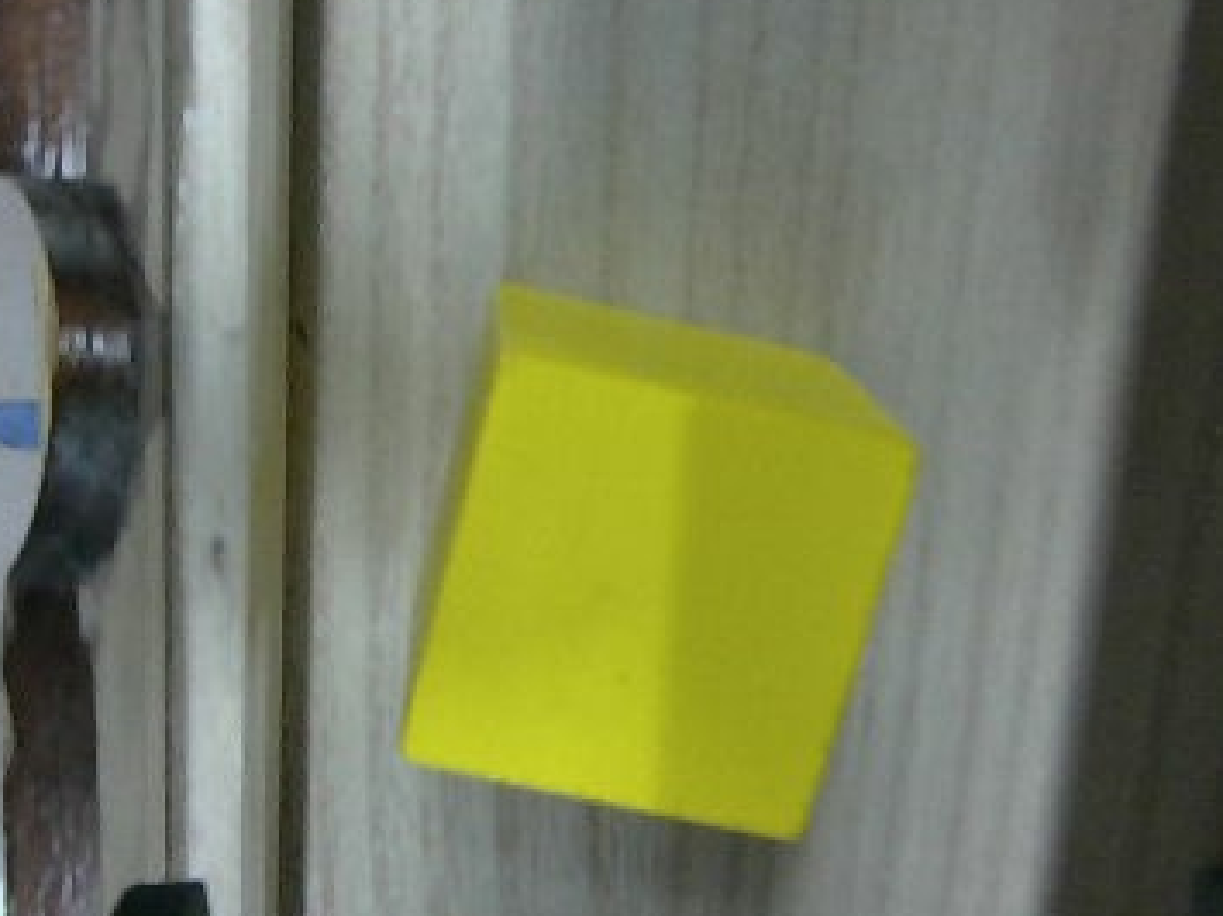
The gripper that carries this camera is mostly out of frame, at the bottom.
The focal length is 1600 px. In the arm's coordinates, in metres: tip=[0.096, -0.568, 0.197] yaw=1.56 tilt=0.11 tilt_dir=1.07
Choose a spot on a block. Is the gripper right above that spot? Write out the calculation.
Block: at (680, 497)
Going straight down, the gripper lands at: (652, 803)
Offset right in the picture: about 0.004 m
Offset up in the picture: about 0.037 m
Picture right, in the arm's axes = (cos(yaw), sin(yaw)) = (cos(1.56), sin(1.56)) = (0.011, 1.000)
Picture up, in the arm's axes = (-sin(yaw), cos(yaw)) = (-1.000, 0.011)
Move = offset right * picture right + offset up * picture up = 0.004 * (0.011, 1.000) + 0.037 * (-1.000, 0.011) = (-0.037, 0.004) m
Target = tip + move = (0.096, -0.568) + (-0.037, 0.004) = (0.059, -0.564) m
Distance to move = sqrt((-0.037)^2 + 0.004^2) = 0.037 m
Lined up (within 0.02 m)? 0.037 >= 0.02, so no
